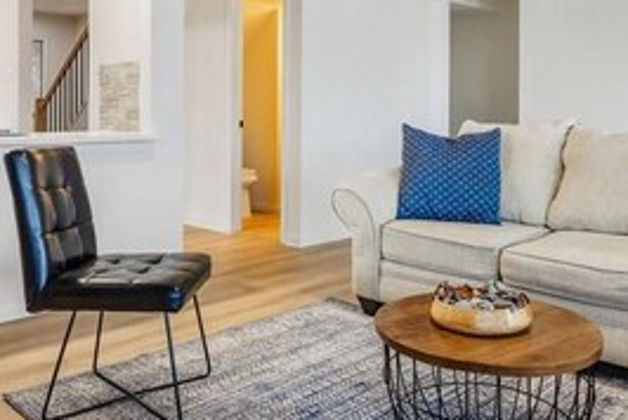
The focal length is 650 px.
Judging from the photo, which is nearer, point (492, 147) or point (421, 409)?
point (421, 409)

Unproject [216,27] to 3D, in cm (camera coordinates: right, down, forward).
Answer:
(-82, -153, 525)

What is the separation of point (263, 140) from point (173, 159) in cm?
273

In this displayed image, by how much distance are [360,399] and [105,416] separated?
0.89 m

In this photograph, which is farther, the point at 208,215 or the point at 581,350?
the point at 208,215

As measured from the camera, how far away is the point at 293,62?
4.80 m

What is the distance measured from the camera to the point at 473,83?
25.1ft

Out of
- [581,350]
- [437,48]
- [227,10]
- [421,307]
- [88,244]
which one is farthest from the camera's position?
[437,48]

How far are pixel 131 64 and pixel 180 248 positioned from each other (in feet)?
3.81

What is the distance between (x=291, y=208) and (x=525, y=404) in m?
2.77

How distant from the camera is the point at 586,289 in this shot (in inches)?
104

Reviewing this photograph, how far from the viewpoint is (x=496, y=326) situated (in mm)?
1978

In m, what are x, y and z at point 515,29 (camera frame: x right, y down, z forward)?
(2.27, -2.05, 7.17)

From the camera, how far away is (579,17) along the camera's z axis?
17.2 ft

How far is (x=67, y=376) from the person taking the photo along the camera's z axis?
2.68m

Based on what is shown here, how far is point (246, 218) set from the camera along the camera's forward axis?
615 centimetres

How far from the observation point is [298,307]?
356 cm

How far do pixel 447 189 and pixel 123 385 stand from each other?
1719mm

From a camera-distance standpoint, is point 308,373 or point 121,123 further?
point 121,123

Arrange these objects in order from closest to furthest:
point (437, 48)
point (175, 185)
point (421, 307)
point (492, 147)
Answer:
point (421, 307) → point (492, 147) → point (175, 185) → point (437, 48)

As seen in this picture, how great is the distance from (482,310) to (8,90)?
15.2 ft

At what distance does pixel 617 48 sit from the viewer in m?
5.14

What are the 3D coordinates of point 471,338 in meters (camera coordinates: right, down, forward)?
(0.45, 0.35, 1.98)
